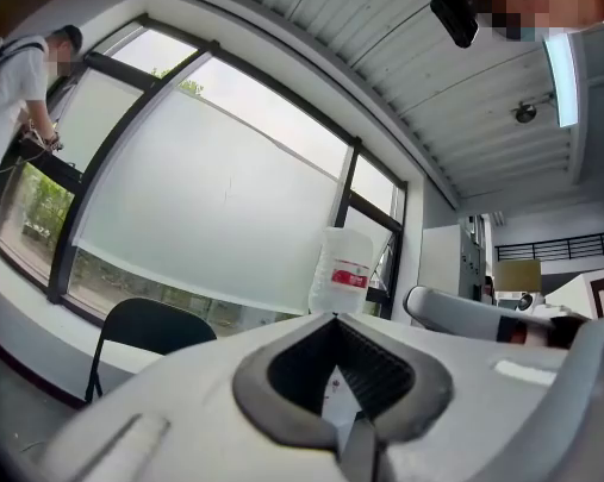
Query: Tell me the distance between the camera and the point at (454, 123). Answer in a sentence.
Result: The photo places the point at (454, 123) at a depth of 1.17 m.
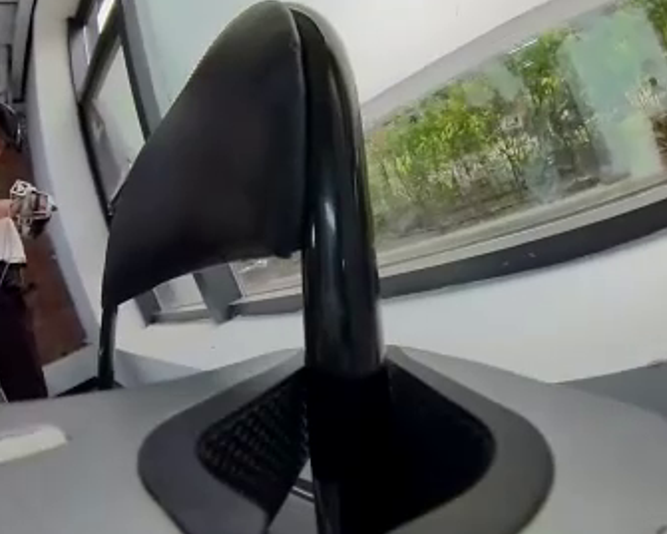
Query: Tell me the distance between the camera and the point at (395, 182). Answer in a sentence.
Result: The photo places the point at (395, 182) at a depth of 0.64 m.
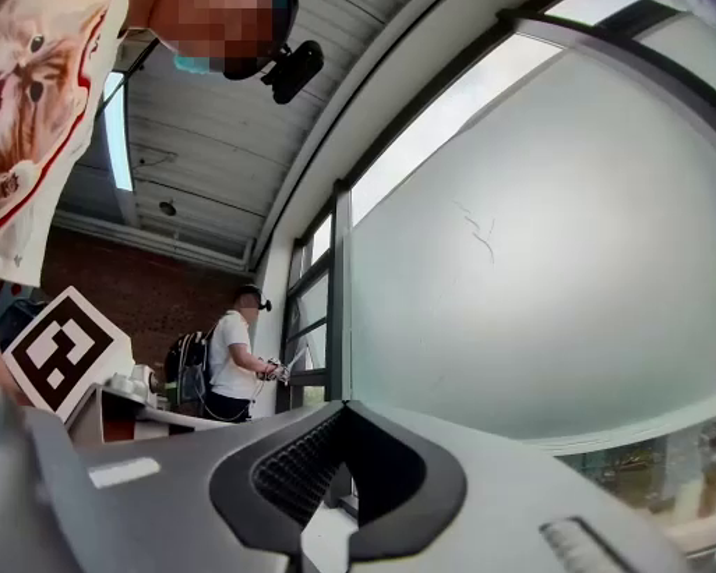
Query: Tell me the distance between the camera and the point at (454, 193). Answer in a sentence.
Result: The photo places the point at (454, 193) at a depth of 0.75 m.
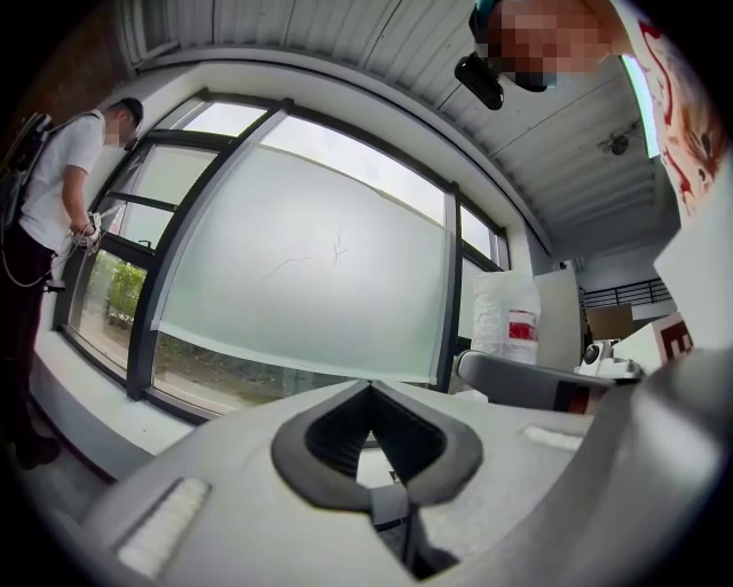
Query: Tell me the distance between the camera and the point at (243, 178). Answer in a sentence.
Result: The photo places the point at (243, 178) at a depth of 0.75 m.
